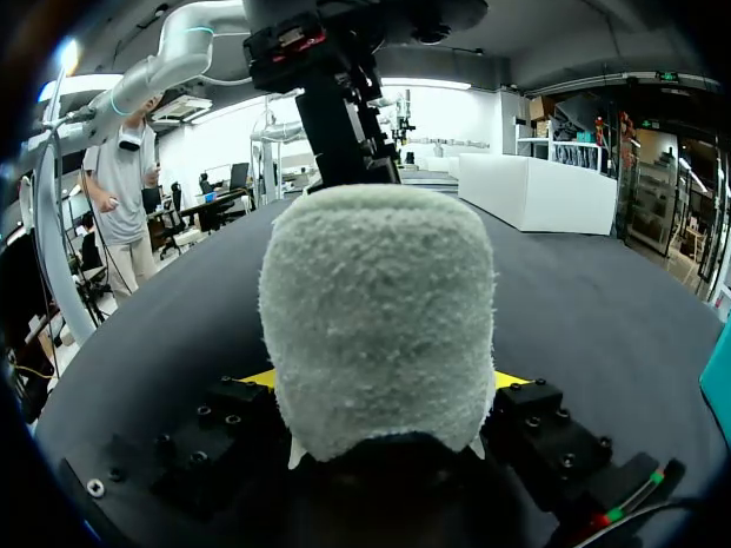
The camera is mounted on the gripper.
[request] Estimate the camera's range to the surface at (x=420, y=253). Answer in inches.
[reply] about 2.0 inches
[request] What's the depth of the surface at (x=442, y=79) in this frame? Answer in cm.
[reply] about 350.3 centimetres
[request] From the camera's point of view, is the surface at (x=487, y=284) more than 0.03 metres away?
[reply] yep
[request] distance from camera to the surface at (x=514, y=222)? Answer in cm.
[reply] about 40.6 centimetres
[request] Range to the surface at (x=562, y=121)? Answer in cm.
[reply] about 222.3 centimetres
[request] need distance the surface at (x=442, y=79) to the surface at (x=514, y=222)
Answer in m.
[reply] about 4.916 metres
